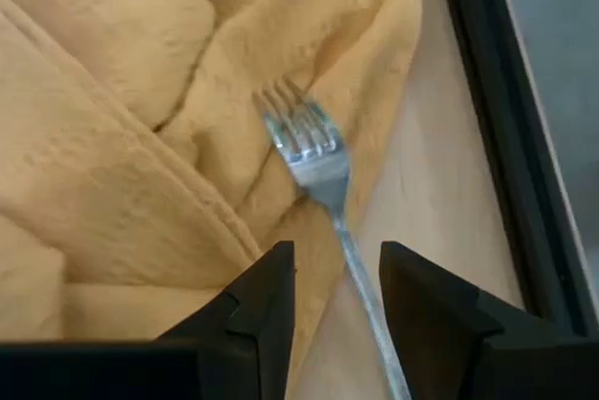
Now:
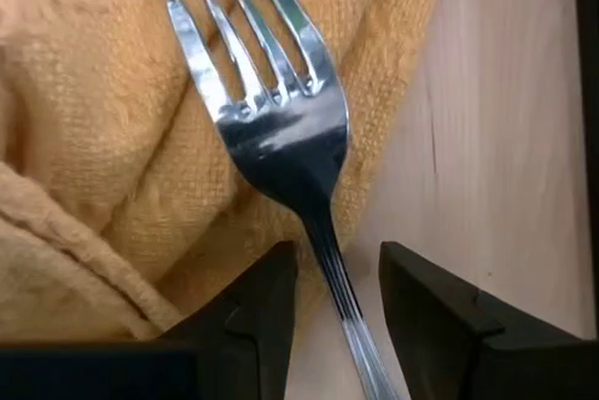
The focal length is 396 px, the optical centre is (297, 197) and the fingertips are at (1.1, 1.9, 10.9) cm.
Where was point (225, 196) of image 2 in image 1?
[288, 202]
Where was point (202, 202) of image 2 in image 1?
[276, 205]
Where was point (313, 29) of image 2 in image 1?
[332, 123]
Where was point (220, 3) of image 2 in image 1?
[285, 113]
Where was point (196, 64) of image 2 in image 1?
[276, 139]
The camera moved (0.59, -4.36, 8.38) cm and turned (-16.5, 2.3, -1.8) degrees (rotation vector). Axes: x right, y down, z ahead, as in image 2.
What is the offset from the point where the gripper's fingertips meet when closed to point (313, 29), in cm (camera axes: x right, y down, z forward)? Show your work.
Same point in image 1: (332, 123)
Lens distortion: too large to triangulate
Depth by eye: about 9.3 cm
Right of the camera = (x - centre x) * depth / focal length = (313 - 297) * 9.3 / 396 = 0.4 cm
Down from the camera = (y - centre y) * depth / focal length = (29 - 197) * 9.3 / 396 = -3.9 cm
Offset = (right, down, depth) - fingertips = (0.4, -3.9, 9.3) - (1.1, 1.9, 10.9) = (-0.7, -5.8, -1.6) cm
Between the fingers? no
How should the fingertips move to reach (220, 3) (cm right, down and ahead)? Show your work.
Same point in image 1: (285, 113)
Lens distortion: small
Corrected for the turn = (285, 113) rotated by (16.5, -2.3, 1.8) degrees = (272, -19)
Disparity in x = 272 - 220 = 52 px
Pixels from centre = 272 - 297 = -25 px
Depth = (focal length * move right - pixels from centre * move ahead) / disparity = (396 * 0.59 - (-25) * 8.38) / 52 = (233.64 - (-209.5)) / 52 = 443.14 / 52 = 8.5 cm
Right of the camera = (x - centre x) * depth / focal length = (220 - 297) * 8.5 / 396 = -1.7 cm
Down from the camera = (y - centre y) * depth / focal length = (3 - 197) * 8.5 / 396 = -4.2 cm
Offset = (right, down, depth) - fingertips = (-1.7, -4.2, 8.5) - (1.1, 1.9, 10.9) = (-2.8, -6.1, -2.4) cm
Between the fingers? no
